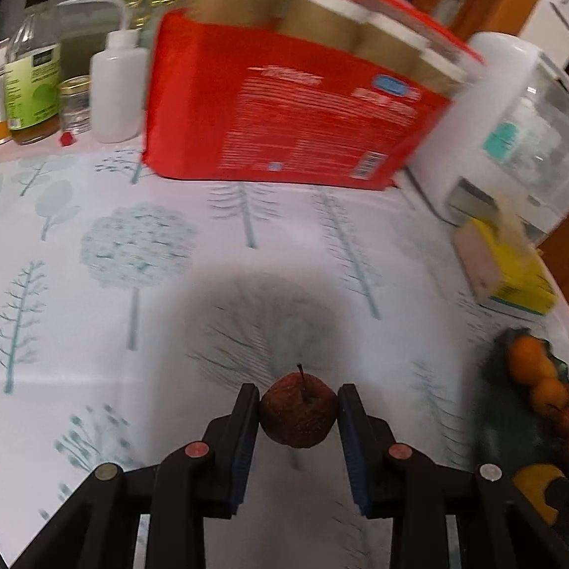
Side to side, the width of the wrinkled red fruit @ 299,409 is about 27 mm.
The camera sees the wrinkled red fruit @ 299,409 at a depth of 100 mm.
